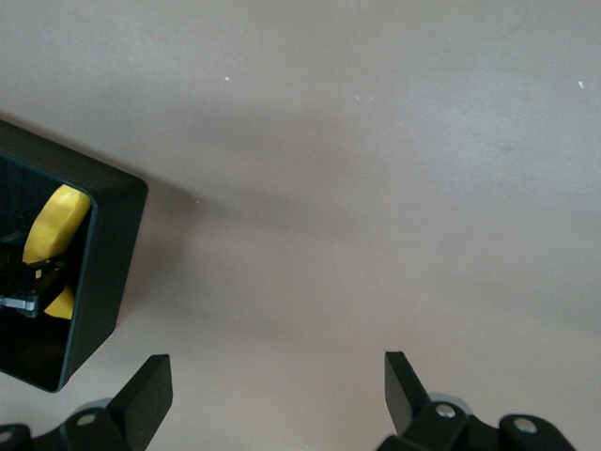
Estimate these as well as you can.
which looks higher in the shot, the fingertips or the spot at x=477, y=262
The spot at x=477, y=262
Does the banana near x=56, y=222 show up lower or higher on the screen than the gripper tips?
Higher
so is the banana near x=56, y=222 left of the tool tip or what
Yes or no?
Yes
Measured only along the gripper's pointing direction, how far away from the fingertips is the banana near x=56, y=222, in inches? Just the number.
9.2
